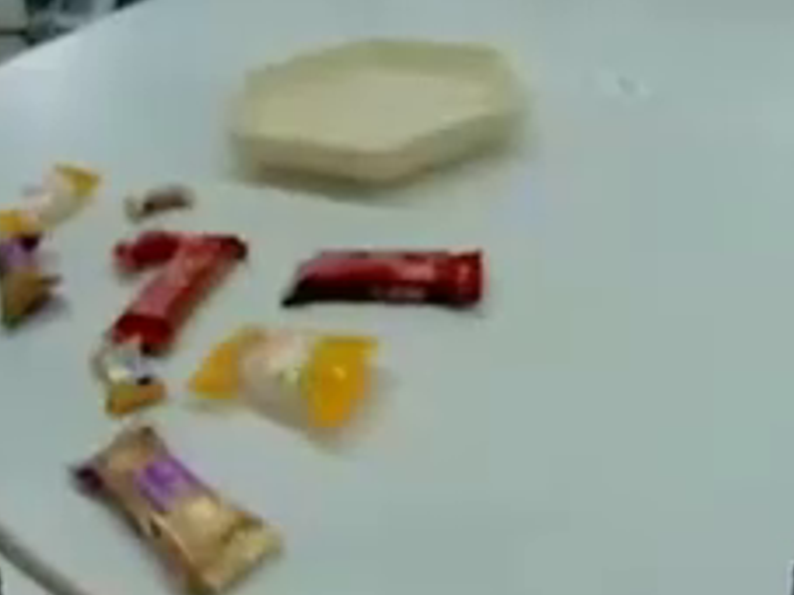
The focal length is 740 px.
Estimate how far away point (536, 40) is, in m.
0.68
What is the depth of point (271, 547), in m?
0.23
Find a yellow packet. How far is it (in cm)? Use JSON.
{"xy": [295, 376], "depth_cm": 28.1}
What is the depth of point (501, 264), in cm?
36.8
